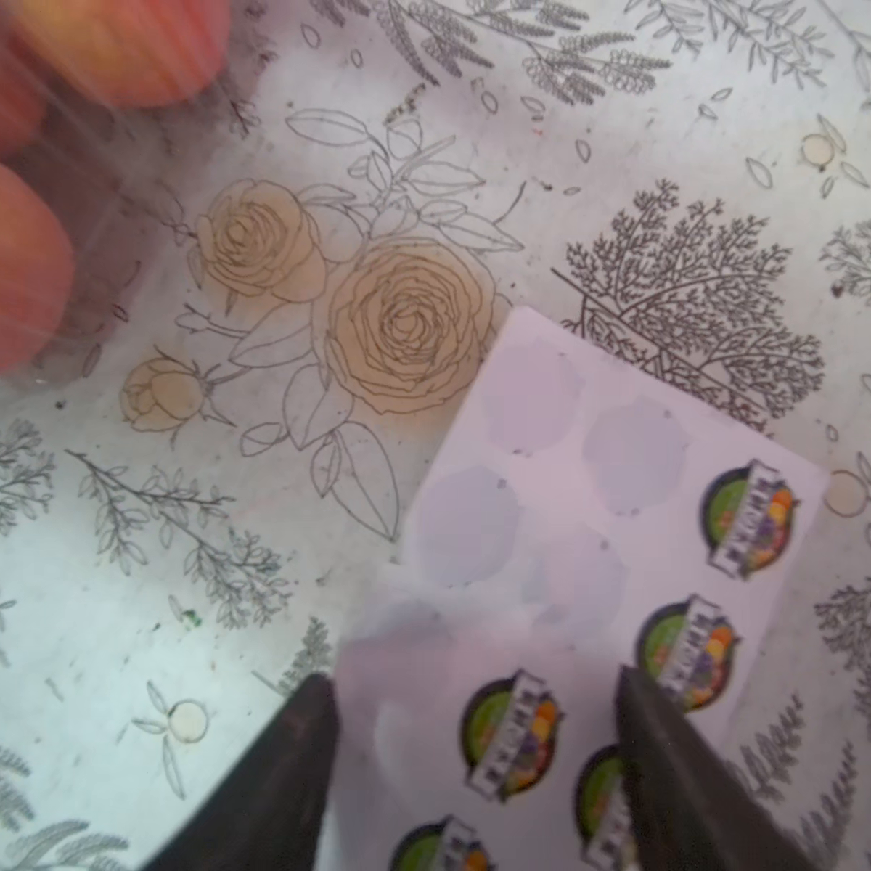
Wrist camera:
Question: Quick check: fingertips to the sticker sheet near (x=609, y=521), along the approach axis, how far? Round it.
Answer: Close to 2cm.

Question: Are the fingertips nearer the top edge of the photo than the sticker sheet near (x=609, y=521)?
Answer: No.

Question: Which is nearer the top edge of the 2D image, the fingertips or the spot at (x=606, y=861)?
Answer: The fingertips are closer to the top edge than the spot at (x=606, y=861).

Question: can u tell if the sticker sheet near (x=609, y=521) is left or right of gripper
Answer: Easy: right.

